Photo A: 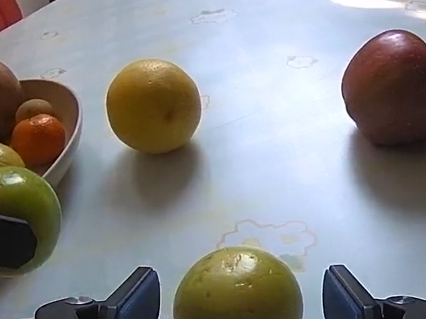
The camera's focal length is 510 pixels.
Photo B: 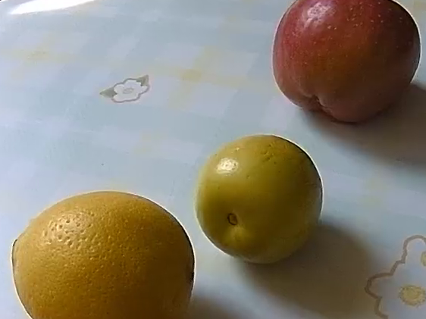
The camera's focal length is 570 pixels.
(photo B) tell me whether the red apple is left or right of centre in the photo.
right
